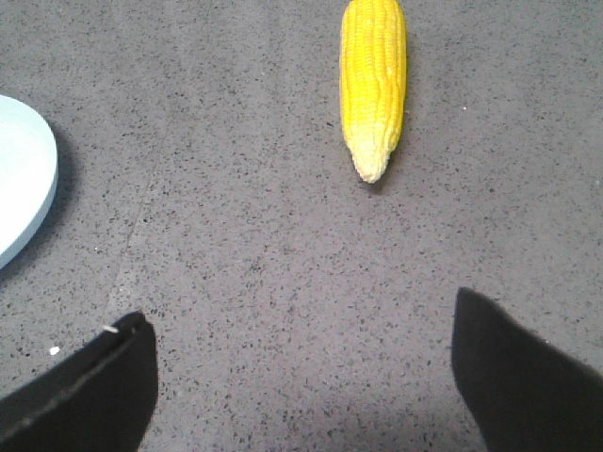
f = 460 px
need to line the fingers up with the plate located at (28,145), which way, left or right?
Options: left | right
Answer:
left
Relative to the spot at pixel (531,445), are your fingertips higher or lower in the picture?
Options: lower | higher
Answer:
higher
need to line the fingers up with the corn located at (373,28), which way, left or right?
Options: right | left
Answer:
right
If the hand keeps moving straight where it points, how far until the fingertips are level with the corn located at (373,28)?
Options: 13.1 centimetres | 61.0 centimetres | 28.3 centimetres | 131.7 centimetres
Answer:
28.3 centimetres
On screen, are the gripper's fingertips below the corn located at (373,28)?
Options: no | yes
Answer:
yes
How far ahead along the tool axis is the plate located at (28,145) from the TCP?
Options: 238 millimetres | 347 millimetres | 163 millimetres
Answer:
238 millimetres
